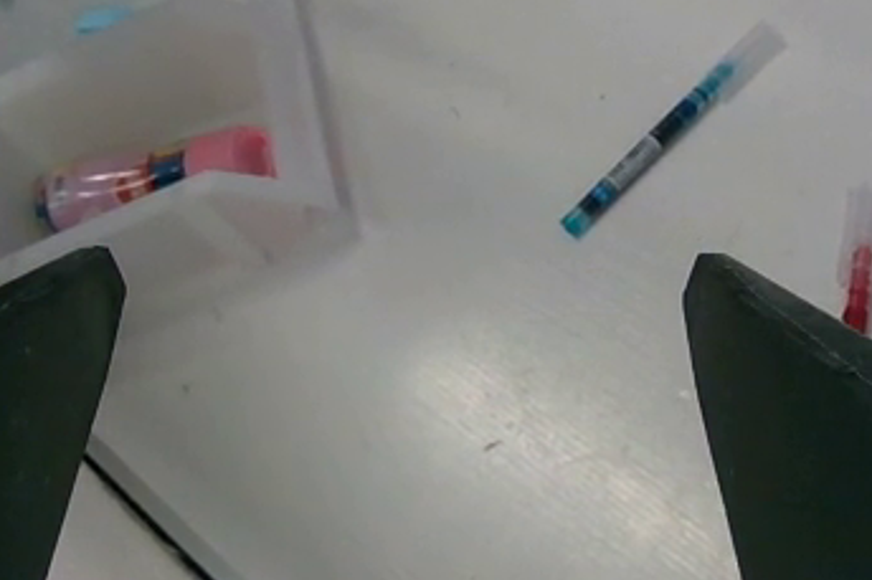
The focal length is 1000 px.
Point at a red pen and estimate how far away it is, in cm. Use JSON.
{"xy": [865, 201], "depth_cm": 42.2}
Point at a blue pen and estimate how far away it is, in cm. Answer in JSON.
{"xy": [759, 44], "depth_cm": 48.1}
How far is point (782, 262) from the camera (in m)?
0.422
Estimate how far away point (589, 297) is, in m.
0.443
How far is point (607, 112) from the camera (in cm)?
49.1
